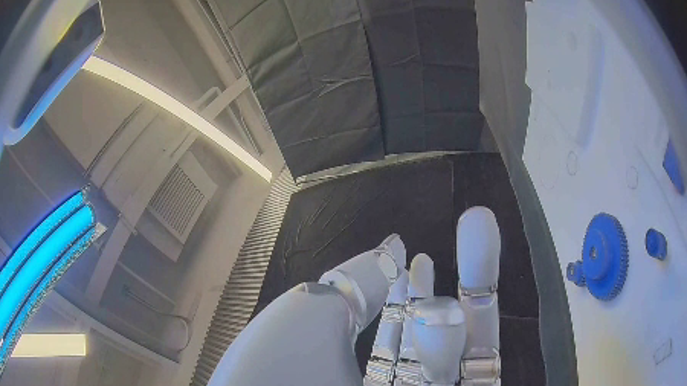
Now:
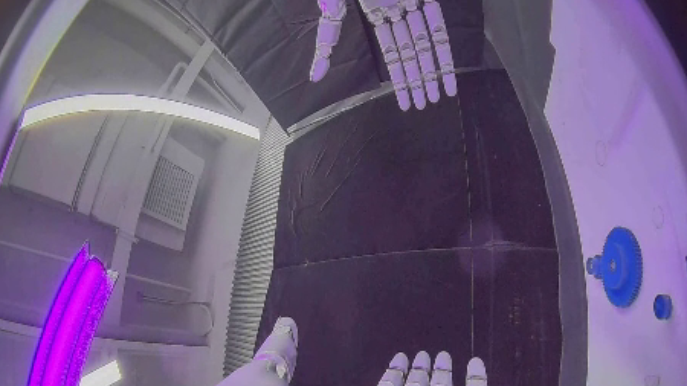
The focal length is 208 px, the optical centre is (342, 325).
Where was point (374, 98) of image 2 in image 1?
[378, 167]
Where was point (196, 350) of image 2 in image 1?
[166, 362]
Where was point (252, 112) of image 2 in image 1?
[269, 157]
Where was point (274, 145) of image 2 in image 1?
[281, 192]
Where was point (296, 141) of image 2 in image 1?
[302, 191]
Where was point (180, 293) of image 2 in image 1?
[165, 303]
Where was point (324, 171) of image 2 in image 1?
[322, 223]
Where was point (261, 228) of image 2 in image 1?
[255, 262]
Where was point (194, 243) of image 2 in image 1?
[189, 259]
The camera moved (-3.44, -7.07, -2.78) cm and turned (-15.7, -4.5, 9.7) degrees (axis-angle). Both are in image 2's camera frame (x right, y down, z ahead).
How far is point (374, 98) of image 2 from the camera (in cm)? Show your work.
Same point in image 1: (378, 167)
Lens distortion: too large to triangulate
Depth ≈ 85.9 cm
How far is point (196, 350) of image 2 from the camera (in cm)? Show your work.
Same point in image 1: (166, 362)
Lens distortion: too large to triangulate
Depth ≈ 132.6 cm
